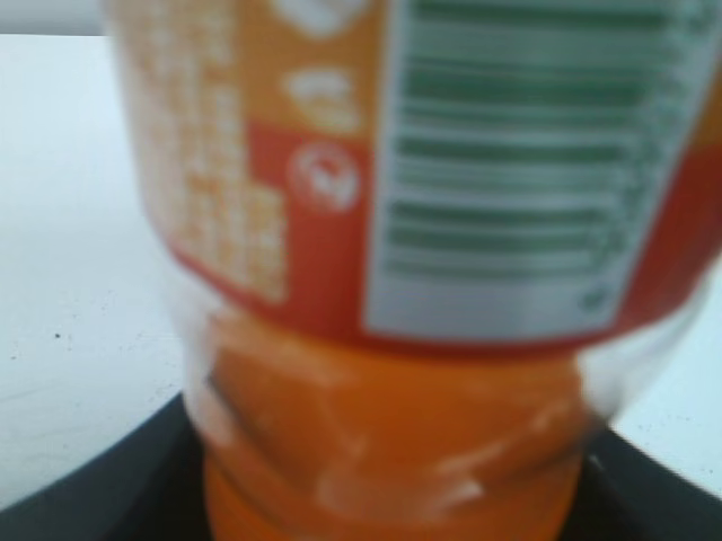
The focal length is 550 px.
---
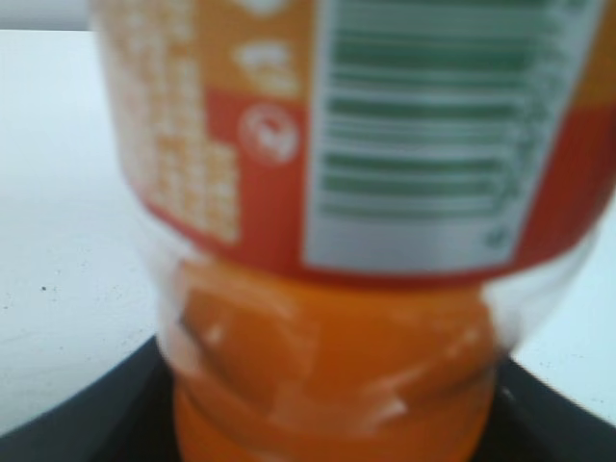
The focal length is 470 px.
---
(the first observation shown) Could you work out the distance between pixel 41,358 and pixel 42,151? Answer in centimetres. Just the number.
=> 12.8
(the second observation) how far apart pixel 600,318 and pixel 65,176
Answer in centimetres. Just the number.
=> 22.8
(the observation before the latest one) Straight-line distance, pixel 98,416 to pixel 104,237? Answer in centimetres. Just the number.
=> 8.4
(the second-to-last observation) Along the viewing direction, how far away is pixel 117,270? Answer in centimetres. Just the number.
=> 19.3
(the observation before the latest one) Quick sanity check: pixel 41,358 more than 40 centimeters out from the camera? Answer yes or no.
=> No.
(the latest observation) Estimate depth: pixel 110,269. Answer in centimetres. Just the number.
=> 17.6
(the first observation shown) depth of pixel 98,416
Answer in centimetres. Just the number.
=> 14.4
